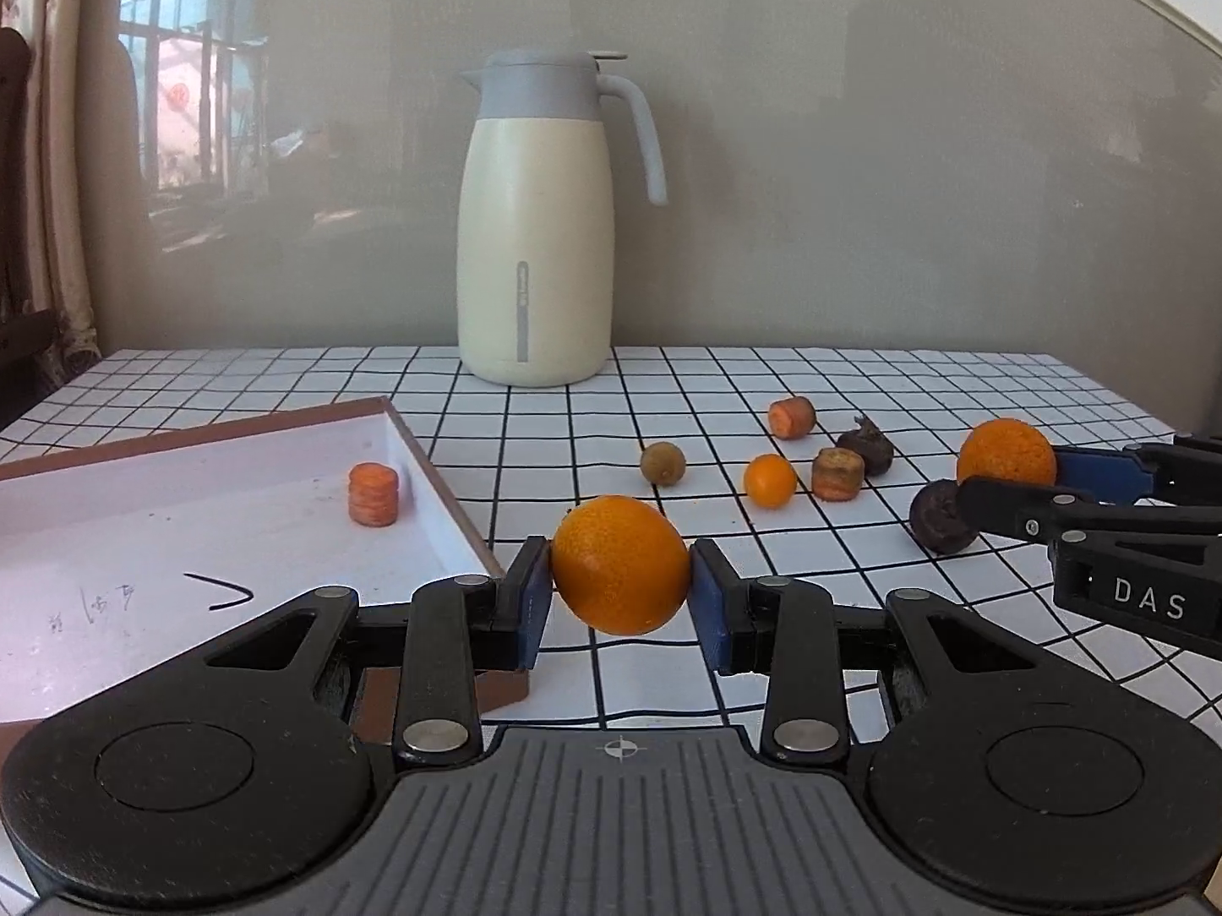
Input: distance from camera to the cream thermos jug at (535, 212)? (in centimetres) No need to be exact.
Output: Roughly 46 cm.
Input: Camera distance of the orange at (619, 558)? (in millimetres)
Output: It's 137 mm away.
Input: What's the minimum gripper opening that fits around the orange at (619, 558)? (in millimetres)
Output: Looks like 34 mm.
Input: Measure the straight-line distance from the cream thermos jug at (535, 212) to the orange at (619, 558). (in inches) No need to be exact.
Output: Just about 15 in.
